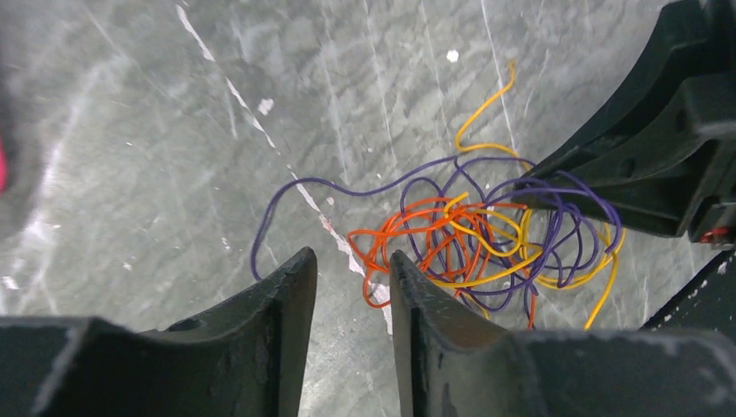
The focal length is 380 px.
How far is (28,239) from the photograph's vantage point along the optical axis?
177 millimetres

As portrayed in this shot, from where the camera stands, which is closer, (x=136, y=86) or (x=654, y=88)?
(x=654, y=88)

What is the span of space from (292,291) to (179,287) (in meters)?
0.12

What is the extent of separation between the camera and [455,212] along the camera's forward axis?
22.0 centimetres

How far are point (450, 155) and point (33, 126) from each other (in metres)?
0.21

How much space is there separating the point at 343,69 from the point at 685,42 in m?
0.15

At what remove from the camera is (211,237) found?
0.642 feet

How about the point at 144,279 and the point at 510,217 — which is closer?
the point at 144,279

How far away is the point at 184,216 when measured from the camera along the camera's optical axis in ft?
0.63

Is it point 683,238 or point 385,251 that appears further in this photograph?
point 683,238

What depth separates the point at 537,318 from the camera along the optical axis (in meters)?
0.24

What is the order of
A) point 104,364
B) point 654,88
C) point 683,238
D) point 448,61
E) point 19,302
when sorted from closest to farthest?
point 104,364, point 654,88, point 19,302, point 448,61, point 683,238

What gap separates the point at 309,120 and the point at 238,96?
0.125 feet

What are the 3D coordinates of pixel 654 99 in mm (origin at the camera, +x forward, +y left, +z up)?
(147, -111, 42)

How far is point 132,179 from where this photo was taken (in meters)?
0.19

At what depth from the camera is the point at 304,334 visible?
12.8cm

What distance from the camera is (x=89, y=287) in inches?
7.20

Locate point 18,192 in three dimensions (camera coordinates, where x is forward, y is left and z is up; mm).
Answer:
(176, 162, 8)

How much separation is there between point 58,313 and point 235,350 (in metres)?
0.17

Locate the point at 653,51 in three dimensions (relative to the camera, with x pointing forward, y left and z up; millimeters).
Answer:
(143, -107, 59)

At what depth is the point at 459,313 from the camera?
3.36 inches

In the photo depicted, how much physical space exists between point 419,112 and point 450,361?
19.0cm

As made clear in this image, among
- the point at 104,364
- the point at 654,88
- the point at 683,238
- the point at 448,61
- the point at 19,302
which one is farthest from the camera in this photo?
the point at 683,238
